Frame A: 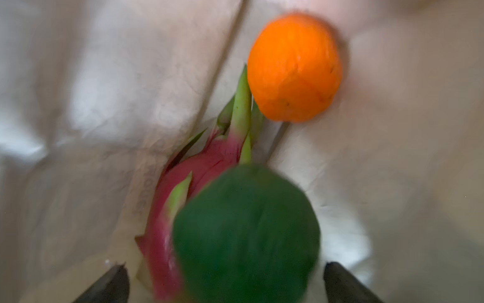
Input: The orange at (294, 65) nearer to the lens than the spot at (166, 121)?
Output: Yes.
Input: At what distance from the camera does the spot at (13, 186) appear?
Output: Approximately 3.6in.
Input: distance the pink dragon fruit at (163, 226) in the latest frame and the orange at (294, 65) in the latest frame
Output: Approximately 4.9in.
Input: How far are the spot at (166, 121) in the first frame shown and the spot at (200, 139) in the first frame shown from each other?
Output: Approximately 1.5in.
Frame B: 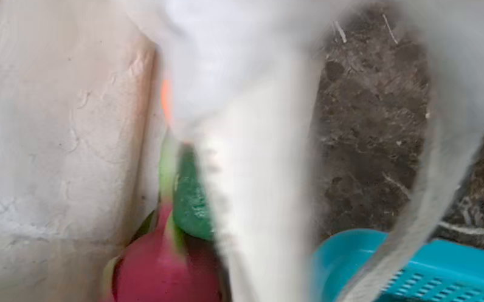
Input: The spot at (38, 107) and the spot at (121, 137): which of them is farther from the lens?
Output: The spot at (121, 137).
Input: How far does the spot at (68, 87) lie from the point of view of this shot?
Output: Approximately 10.1in.
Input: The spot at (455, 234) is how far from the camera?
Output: Approximately 11.7in.
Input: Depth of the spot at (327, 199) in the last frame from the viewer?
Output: Approximately 12.9in.
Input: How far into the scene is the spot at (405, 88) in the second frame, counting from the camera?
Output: Approximately 13.2in.
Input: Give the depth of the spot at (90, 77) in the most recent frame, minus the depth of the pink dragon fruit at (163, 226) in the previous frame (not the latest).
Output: 5.5in.
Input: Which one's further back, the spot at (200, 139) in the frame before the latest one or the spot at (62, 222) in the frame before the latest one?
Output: The spot at (200, 139) in the frame before the latest one.
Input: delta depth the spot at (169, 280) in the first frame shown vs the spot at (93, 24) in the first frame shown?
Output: Approximately 1.4in.
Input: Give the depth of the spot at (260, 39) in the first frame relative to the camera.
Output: Approximately 5.7in.
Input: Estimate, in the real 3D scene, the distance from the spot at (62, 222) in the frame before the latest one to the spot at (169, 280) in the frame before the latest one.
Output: Approximately 3.0in.
